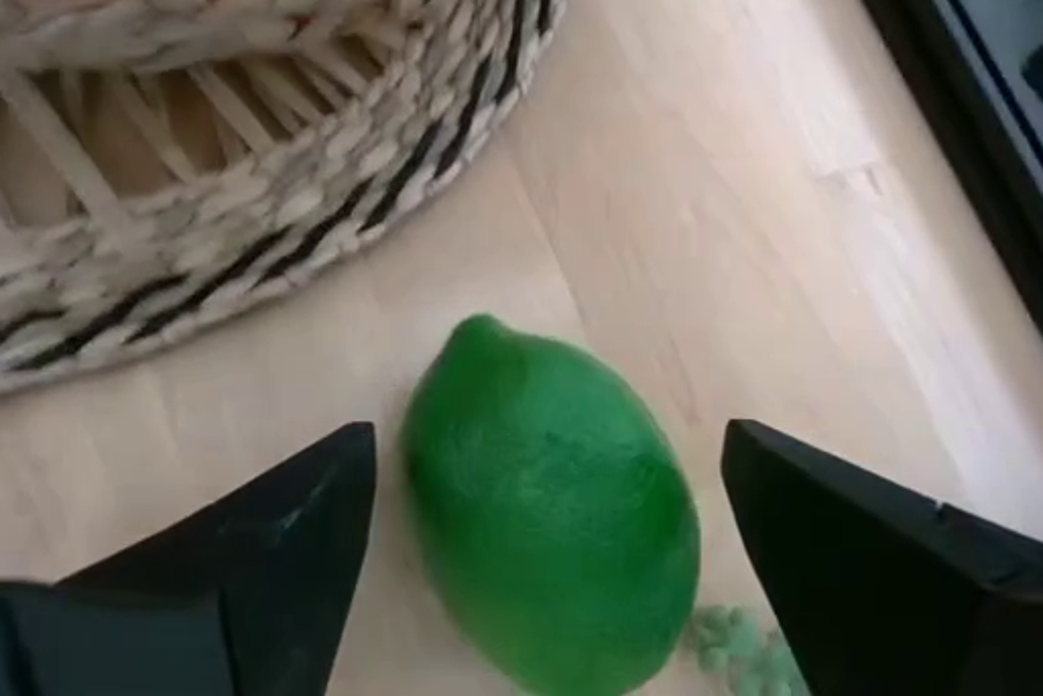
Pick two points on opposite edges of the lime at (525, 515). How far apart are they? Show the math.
True size ~ 4.6 cm
Endpoints: (427, 565), (667, 445)
Size in the image = sqrt((667 - 427)**2 + (565 - 445)**2) = 268 px
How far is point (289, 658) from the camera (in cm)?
7.2
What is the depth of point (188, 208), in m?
0.13
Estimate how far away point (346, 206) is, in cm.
14.8
